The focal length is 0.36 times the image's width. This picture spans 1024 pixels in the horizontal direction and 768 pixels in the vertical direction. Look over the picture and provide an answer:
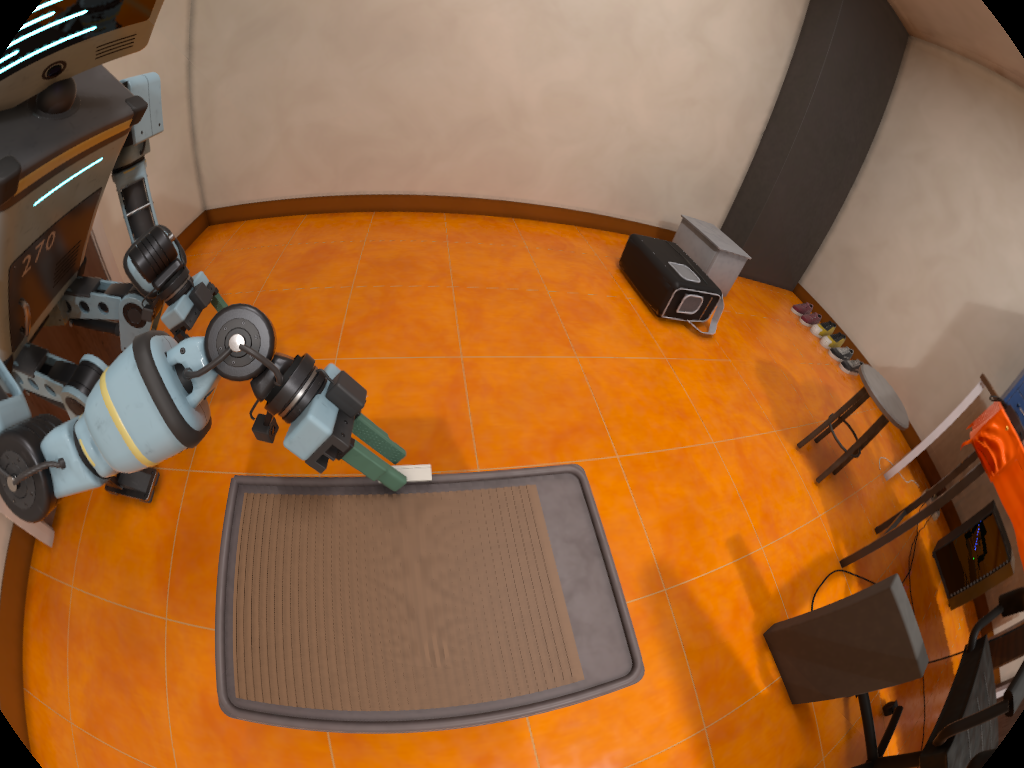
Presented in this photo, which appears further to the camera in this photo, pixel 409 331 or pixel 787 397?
pixel 787 397

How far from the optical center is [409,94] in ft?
4.19

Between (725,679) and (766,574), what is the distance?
33.3 centimetres

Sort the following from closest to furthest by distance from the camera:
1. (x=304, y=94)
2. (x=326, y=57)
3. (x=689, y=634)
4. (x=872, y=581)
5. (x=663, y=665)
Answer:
(x=663, y=665)
(x=689, y=634)
(x=872, y=581)
(x=326, y=57)
(x=304, y=94)

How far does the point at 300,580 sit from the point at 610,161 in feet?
7.07

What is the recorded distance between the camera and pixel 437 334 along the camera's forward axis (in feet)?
3.74

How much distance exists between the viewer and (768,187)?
5.434ft

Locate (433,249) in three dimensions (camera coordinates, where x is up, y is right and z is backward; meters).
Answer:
(0.589, -0.344, -1.504)

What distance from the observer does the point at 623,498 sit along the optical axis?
34.11 inches

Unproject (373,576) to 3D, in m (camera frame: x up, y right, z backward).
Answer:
(-0.190, -0.137, -0.309)

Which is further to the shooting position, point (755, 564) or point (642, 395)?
point (642, 395)

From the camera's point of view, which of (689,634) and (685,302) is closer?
(689,634)

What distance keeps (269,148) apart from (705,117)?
7.769 feet

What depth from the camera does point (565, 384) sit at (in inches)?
43.20

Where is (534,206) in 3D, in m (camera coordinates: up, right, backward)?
(0.984, 0.125, -1.865)

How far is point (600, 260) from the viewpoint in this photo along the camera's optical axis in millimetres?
1741

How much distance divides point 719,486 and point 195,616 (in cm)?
138.2

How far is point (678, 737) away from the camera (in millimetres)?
460

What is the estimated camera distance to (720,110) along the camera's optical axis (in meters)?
1.47

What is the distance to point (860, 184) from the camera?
1516mm

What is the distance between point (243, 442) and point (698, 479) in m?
1.25

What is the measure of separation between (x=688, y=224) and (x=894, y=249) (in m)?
1.67

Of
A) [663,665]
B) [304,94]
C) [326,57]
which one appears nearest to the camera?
[663,665]
